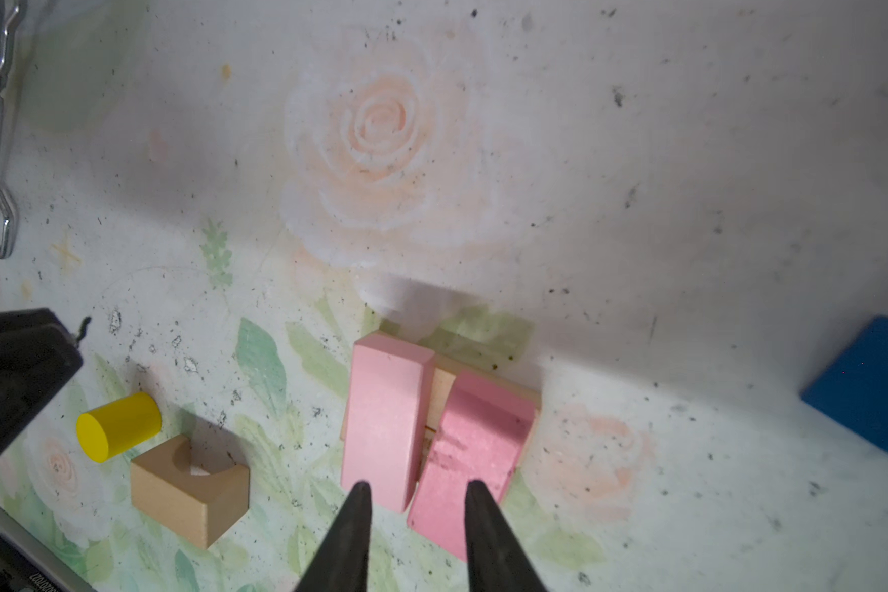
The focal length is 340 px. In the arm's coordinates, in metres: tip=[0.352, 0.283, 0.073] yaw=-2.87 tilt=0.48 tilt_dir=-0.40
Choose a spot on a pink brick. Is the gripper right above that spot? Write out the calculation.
Pink brick: at (392, 375)
Where the gripper would land: (445, 444)
Gap right in the picture: about -0.020 m
Gap up in the picture: about 0.021 m
Picture right, in the arm's axes = (cos(yaw), sin(yaw)) = (cos(-2.87), sin(-2.87)) = (-0.963, -0.268)
Picture up, in the arm's axes = (-sin(yaw), cos(yaw)) = (0.268, -0.963)
Move = gap right * picture right + gap up * picture up = -0.020 * (-0.963, -0.268) + 0.021 * (0.268, -0.963) = (0.025, -0.015) m
New position = tip + move = (0.352, 0.283) + (0.025, -0.015) = (0.377, 0.268) m
Distance to move = sqrt(0.025^2 + (-0.015)^2) = 0.029 m
Lined up (within 0.02 m)? 0.029 >= 0.02, so no
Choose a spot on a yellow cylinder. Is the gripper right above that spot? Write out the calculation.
Yellow cylinder: at (121, 424)
Where the gripper would land: (445, 444)
Gap right in the picture: about -0.205 m
Gap up in the picture: about -0.034 m (measured in the arm's xy plane; from this camera angle, the point appears above the landing spot)
Picture right, in the arm's axes = (cos(yaw), sin(yaw)) = (cos(-2.87), sin(-2.87)) = (-0.963, -0.268)
Picture up, in the arm's axes = (-sin(yaw), cos(yaw)) = (0.268, -0.963)
Move = gap right * picture right + gap up * picture up = -0.205 * (-0.963, -0.268) + (-0.034) * (0.268, -0.963) = (0.188, 0.088) m
New position = tip + move = (0.352, 0.283) + (0.188, 0.088) = (0.540, 0.371) m
Distance to move = sqrt(0.188^2 + 0.088^2) = 0.208 m
Lined up (within 0.02 m)? 0.208 >= 0.02, so no
